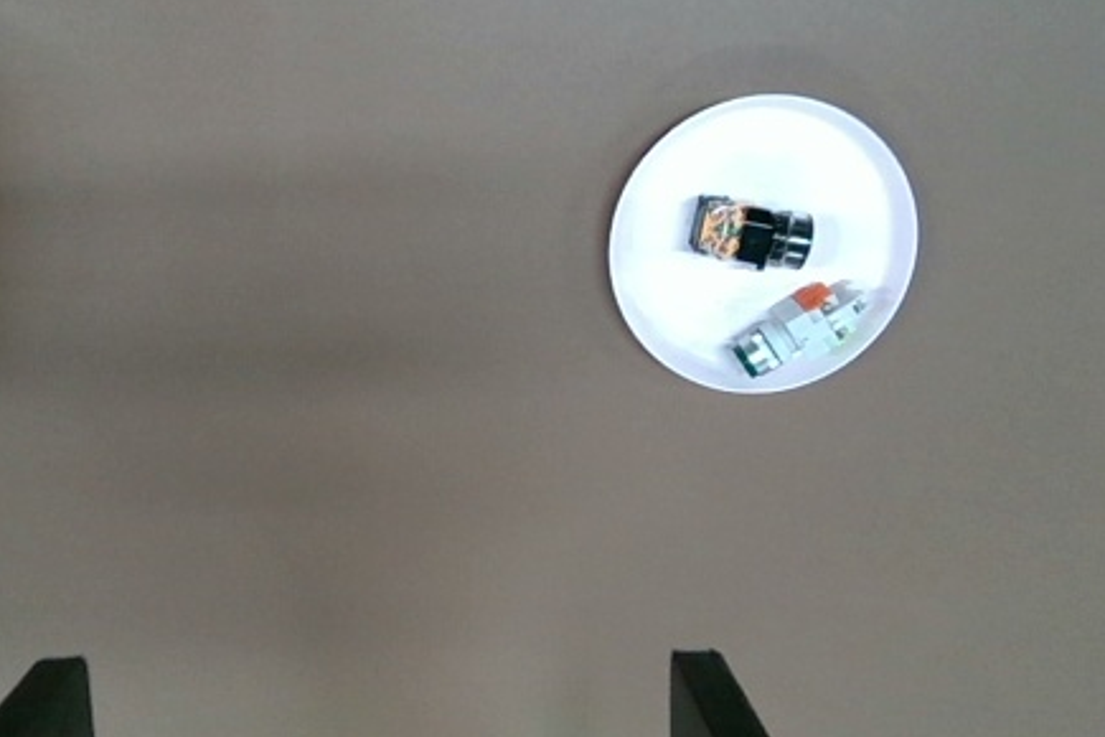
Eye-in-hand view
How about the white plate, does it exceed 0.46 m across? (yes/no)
No
